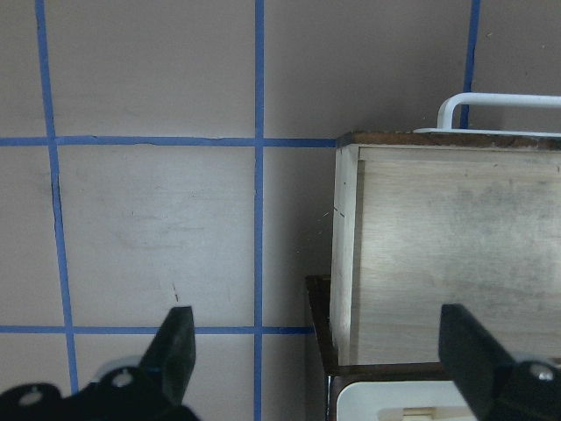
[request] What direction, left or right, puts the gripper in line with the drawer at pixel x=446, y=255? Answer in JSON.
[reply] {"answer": "right"}
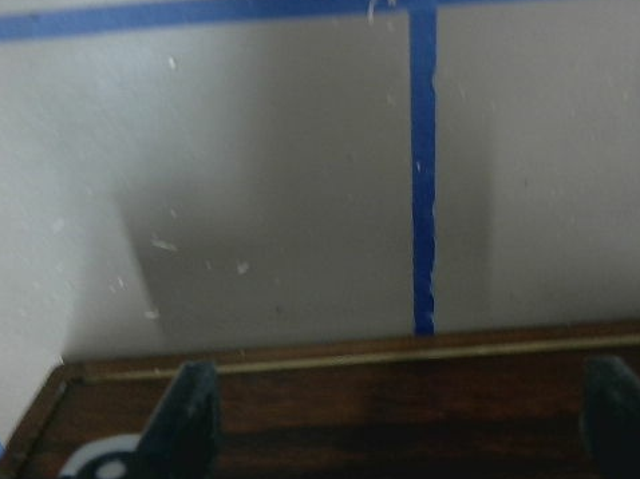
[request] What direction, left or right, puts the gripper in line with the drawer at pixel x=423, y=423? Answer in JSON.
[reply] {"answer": "right"}
